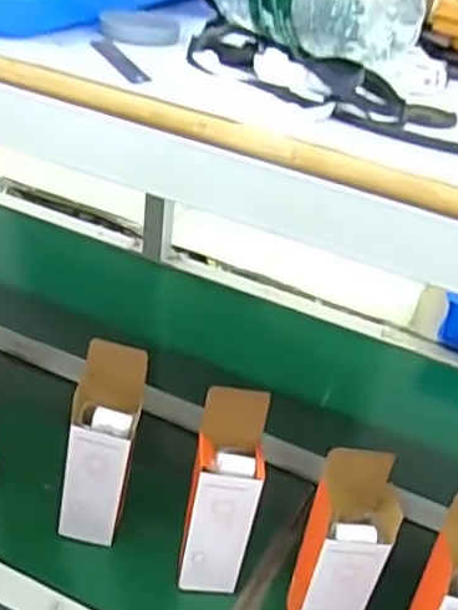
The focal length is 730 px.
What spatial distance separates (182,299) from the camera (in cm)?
141.8

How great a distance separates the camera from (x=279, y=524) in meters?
0.870

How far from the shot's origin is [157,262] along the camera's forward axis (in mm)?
1345

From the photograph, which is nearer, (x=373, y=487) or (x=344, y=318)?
(x=373, y=487)

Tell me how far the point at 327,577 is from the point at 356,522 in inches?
2.41

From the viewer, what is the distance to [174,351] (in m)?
1.513

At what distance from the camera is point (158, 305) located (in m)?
1.427

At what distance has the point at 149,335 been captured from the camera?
1.474 metres

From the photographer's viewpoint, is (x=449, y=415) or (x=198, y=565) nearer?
(x=198, y=565)

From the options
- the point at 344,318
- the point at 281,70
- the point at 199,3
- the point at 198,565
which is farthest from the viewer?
the point at 344,318

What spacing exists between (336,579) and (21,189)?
112.6 cm

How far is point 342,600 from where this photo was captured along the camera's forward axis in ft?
2.276

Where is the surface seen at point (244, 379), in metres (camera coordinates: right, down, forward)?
(0.033, 0.158, 1.517)

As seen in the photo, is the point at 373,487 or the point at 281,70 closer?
the point at 281,70

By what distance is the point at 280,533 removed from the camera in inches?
33.47

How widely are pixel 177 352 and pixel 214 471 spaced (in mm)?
825

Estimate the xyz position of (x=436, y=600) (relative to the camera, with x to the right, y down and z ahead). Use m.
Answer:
(0.183, 0.260, 0.616)

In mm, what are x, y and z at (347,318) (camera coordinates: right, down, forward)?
(206, 26, 1264)

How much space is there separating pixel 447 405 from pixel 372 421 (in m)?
0.163

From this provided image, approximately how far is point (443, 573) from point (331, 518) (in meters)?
0.108

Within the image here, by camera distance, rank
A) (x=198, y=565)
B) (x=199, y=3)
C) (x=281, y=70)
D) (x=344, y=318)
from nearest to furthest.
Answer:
(x=281, y=70) → (x=199, y=3) → (x=198, y=565) → (x=344, y=318)

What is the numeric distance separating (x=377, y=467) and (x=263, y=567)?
0.775ft

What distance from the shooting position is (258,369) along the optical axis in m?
1.502
